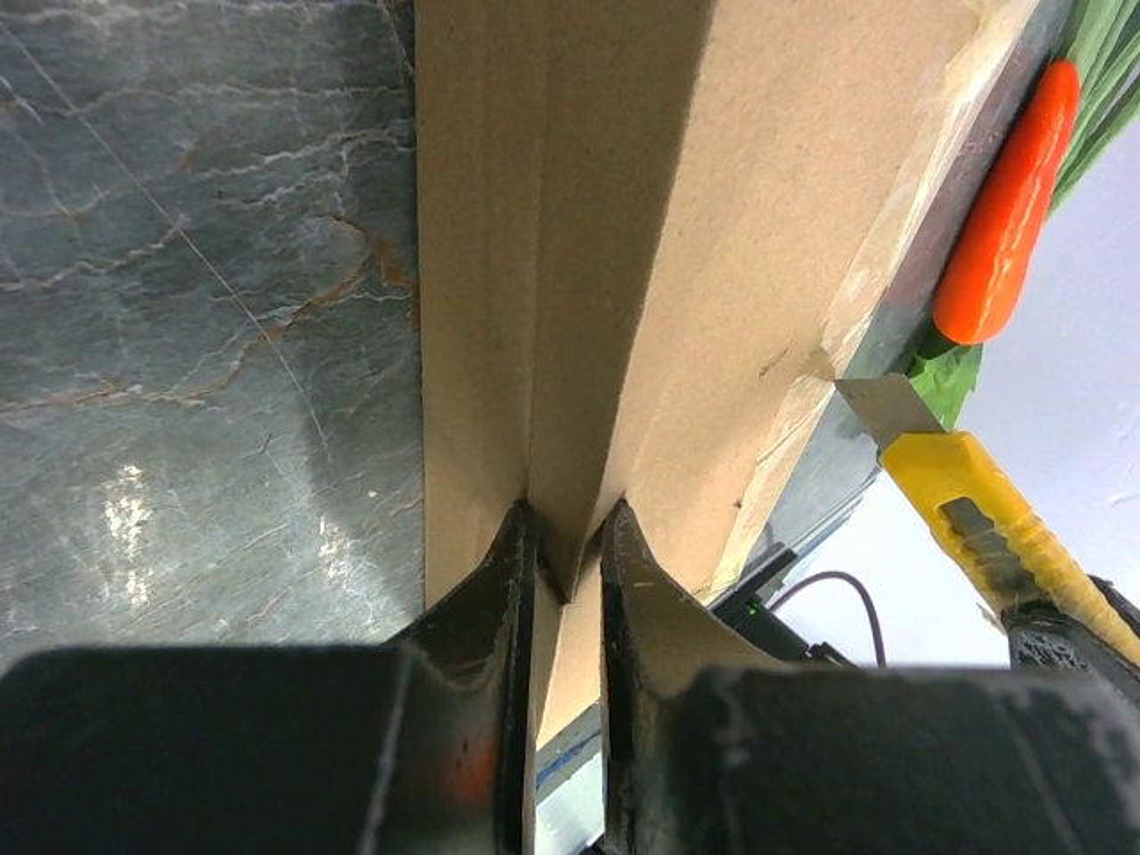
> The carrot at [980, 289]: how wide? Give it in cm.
approximately 3.6 cm
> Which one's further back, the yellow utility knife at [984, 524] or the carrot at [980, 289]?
the carrot
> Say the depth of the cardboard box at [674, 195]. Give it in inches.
approximately 3.0 in
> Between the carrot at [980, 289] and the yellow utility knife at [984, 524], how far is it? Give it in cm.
approximately 29.8 cm
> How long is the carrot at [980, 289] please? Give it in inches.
approximately 6.4 in
